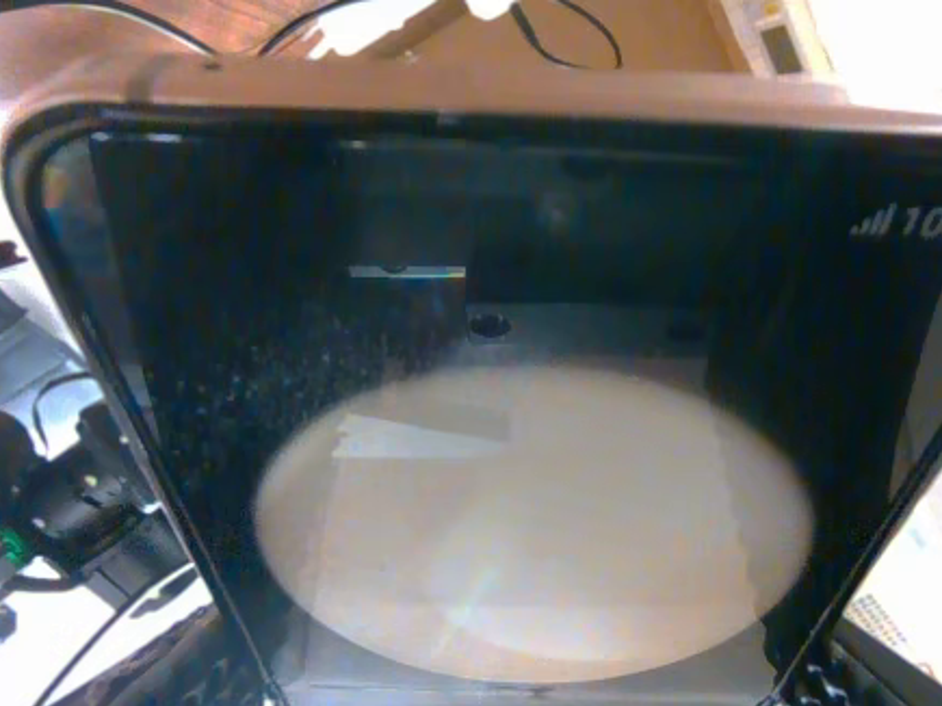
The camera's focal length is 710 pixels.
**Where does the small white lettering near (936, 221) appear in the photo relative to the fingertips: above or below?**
above

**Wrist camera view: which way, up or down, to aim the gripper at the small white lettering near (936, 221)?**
up

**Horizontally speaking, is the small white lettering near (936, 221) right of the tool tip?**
yes

